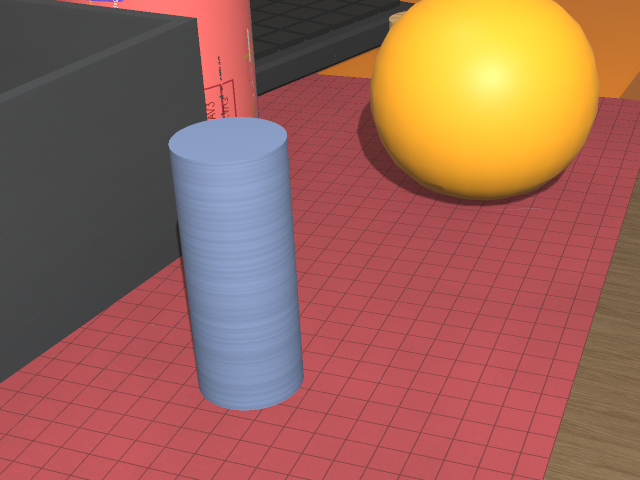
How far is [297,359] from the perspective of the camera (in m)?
0.276

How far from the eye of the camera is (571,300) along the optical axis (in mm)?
313

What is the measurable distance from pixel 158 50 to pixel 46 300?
0.082m

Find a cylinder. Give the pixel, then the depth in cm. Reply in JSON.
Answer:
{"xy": [239, 259], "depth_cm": 25.2}

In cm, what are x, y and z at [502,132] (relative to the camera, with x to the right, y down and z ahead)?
(5.8, -3.4, 33.5)

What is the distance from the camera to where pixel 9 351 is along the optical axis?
29.0cm

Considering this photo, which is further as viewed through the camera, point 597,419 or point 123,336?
point 597,419

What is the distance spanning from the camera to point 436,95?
33.6 centimetres

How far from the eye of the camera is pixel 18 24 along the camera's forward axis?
1.204ft

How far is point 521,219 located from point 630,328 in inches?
47.48

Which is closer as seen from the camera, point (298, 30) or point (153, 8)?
point (153, 8)

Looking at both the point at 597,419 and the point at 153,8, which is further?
the point at 597,419

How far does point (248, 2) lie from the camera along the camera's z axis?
1.331 ft

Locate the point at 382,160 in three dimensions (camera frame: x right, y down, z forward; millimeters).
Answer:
(25, -31, 413)

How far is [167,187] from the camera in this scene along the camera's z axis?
13.23 inches

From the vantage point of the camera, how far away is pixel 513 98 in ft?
1.088

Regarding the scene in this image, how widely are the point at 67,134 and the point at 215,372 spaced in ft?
0.262

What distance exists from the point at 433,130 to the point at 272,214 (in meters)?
0.106
